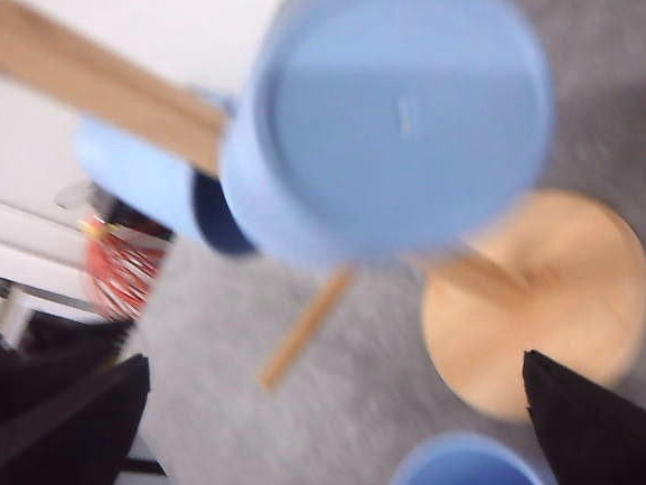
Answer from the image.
(1) Report the point-to-point distance between the spot at (590, 462) and the spot at (208, 412). Answer in inches. Roughly is fine.
Solution: 22
(2) Looking at this photo, what's the depth of the spot at (208, 412)? Answer in inches. Roughly is fine.
Solution: 23
(3) Depth of the spot at (305, 378) from the viewer? Answer in inches. Roughly is fine.
Solution: 19
(4) Say the depth of the spot at (292, 482). Answer in inches. Roughly is fine.
Solution: 17
(5) the camera and the spot at (94, 77) less than 20 inches apart?
Solution: Yes
(6) quick q: the spot at (640, 246) under 21 inches from the cam?
Solution: Yes
(7) Tell me how far into the scene the spot at (590, 462) sits, measured from the camera. Answer in inches. Roughly is fine.
Solution: 4
